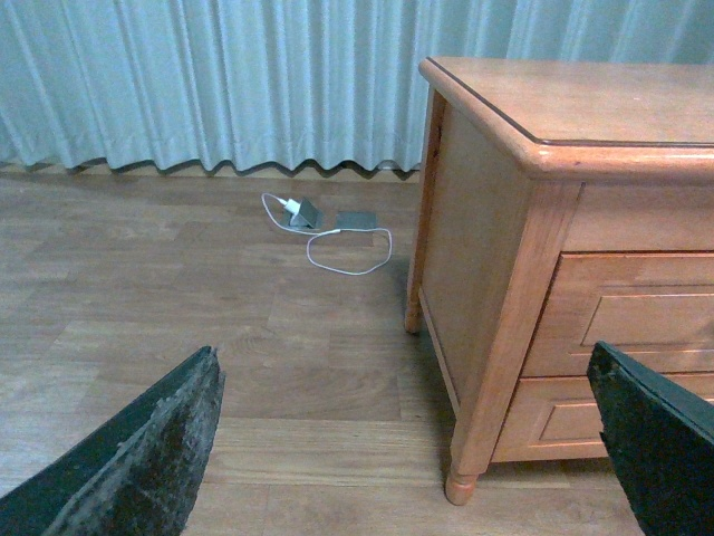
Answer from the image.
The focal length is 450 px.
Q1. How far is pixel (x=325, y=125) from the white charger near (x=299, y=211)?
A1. 39.0 centimetres

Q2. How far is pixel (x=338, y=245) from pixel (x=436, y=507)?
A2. 74.8 centimetres

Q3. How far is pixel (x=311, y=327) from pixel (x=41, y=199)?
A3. 104.8 centimetres

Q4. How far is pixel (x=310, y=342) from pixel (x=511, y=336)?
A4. 54.0 centimetres

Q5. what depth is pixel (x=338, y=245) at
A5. 122.2 centimetres

